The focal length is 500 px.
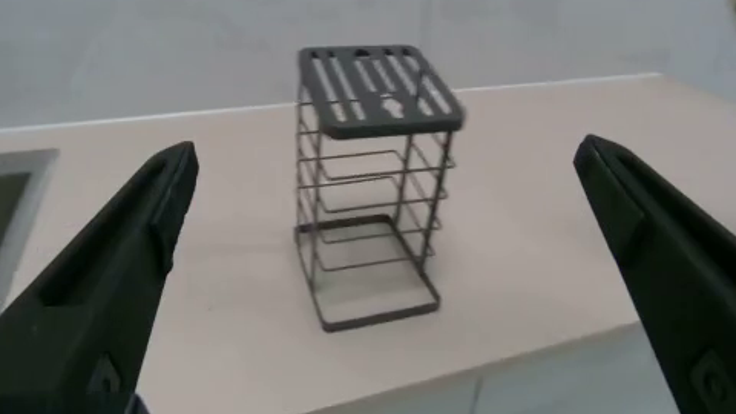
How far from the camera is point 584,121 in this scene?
91.9 cm

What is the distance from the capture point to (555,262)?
0.561 m

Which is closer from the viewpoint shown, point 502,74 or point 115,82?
point 115,82

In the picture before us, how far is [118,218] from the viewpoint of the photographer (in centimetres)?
9.9

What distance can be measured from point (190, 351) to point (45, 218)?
271mm

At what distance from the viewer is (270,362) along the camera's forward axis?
1.373 ft

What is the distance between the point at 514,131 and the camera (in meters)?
0.854

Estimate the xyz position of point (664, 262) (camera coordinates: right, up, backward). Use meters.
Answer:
(0.056, -0.011, -0.097)

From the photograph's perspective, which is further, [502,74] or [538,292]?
[502,74]

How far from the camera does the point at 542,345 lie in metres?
0.459

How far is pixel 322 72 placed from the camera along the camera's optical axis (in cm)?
45.5

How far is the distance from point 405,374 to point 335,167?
35.0cm

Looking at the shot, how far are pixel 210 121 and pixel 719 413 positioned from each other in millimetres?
791

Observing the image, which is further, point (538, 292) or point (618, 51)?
point (618, 51)

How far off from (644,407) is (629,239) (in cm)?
63.8

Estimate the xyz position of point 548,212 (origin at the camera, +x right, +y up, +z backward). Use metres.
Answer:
(0.229, -0.007, -0.645)

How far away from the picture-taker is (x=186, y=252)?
52.2cm
